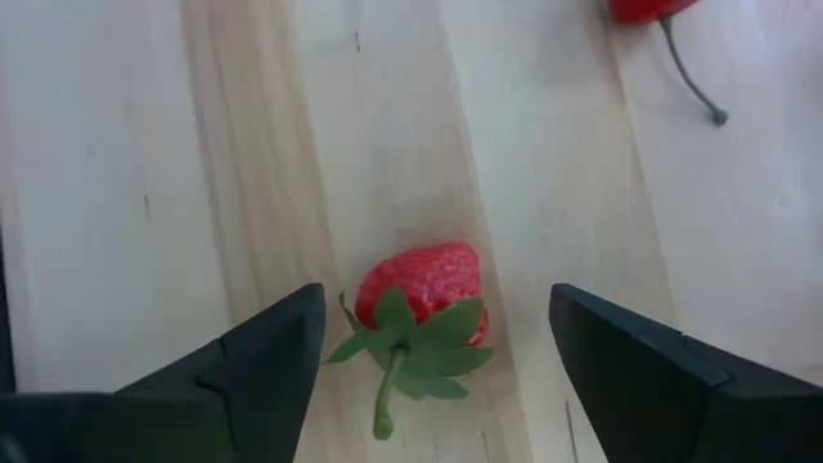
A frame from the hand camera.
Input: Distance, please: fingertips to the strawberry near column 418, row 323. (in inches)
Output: 0.6 in
